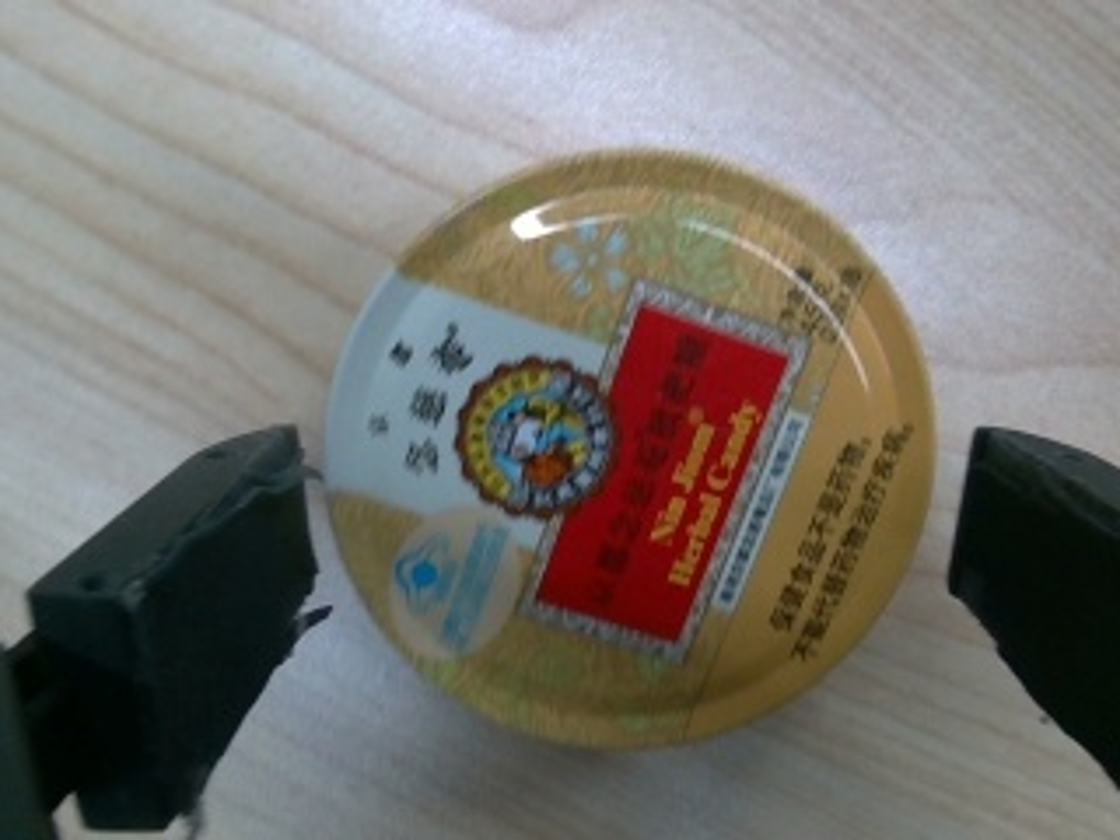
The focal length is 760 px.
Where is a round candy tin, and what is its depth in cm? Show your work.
Position in the image: (628, 446)
Edges: (415, 664), (843, 235)
Size in pixels = sqrt((843 - 415)**2 + (664 - 235)**2) = 606 px
Real size ~ 6.8 cm
Depth = focal length * real size / size in pixels = 760 * 6.8 / 606 = 8.5 cm
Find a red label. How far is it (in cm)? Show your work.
Position in the image: (698, 383)
Edges: (610, 621), (714, 331)
Size in pixels = sqrt((714 - 610)**2 + (621 - 331)**2) = 308 px
Real size ~ 3.5 cm
Depth = focal length * real size / size in pixels = 760 * 3.5 / 308 = 8.6 cm
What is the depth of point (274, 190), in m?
0.101
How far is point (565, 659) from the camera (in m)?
0.089
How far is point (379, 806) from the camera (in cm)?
11.8
